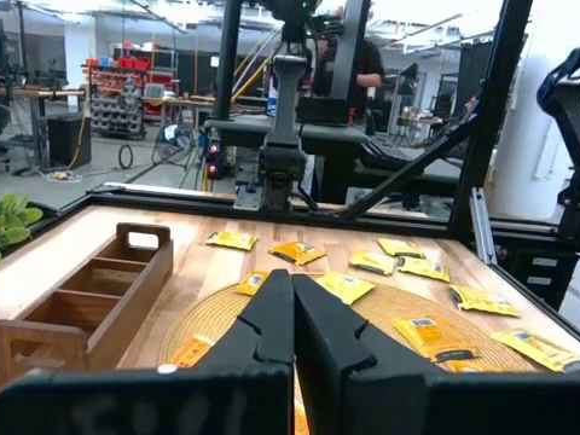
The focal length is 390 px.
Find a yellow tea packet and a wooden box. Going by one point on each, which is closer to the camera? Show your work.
Yellow tea packet: pixel (480, 300), depth ~ 55.7 cm
Wooden box: pixel (71, 332), depth ~ 29.7 cm
Compare the depths: 29.7 < 55.7
Closer to the camera: wooden box
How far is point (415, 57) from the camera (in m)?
4.088
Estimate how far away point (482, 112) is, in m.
0.694
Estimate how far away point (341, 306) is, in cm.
8.3
